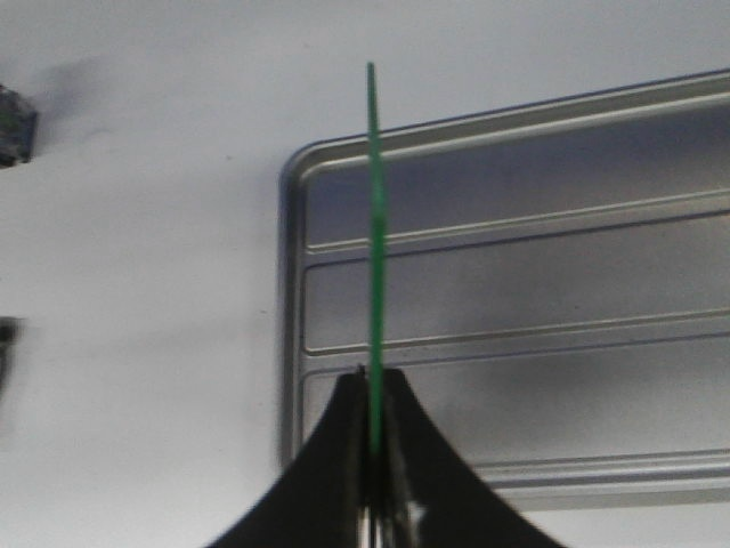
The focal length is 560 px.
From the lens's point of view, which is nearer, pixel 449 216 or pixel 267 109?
pixel 449 216

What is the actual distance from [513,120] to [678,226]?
7.5 centimetres

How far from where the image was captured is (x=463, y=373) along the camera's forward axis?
20.6cm

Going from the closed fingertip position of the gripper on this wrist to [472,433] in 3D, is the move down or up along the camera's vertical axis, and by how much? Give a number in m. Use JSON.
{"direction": "down", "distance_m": 0.029}

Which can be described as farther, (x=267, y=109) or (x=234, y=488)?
(x=267, y=109)

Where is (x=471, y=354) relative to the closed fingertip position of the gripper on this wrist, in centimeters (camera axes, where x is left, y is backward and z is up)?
(-3.8, -9.2, -0.3)

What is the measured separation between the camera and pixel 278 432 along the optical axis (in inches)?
8.42

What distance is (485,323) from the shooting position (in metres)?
0.211

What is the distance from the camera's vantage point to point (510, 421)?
197 millimetres

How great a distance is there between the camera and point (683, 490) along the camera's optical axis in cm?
17.9

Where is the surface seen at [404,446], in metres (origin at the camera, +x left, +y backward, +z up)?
(-0.006, -0.083, -0.027)

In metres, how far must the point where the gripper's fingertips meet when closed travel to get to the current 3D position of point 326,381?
0.103

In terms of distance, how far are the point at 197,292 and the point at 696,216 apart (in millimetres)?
201

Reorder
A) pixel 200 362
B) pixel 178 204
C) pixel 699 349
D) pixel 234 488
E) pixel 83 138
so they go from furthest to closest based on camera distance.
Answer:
pixel 83 138, pixel 178 204, pixel 200 362, pixel 234 488, pixel 699 349

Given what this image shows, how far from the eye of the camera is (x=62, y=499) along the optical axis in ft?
0.743

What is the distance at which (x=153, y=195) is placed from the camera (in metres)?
0.271

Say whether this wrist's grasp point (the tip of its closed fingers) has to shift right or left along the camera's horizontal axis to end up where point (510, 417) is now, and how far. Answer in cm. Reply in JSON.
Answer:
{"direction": "right", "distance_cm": 4.9}

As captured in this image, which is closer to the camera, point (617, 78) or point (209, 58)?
point (617, 78)

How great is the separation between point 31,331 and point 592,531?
0.244m

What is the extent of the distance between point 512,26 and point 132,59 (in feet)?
0.653

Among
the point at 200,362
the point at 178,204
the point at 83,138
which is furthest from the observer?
the point at 83,138

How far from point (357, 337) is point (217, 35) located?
0.184 m

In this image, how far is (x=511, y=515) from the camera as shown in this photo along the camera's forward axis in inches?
2.62

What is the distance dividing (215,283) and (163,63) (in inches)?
5.26

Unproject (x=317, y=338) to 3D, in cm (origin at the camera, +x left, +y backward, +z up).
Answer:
(1.8, -22.4, -3.1)

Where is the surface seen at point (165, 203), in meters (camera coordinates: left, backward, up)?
(0.093, -0.268, 0.027)

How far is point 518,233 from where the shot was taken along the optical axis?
22.1 cm
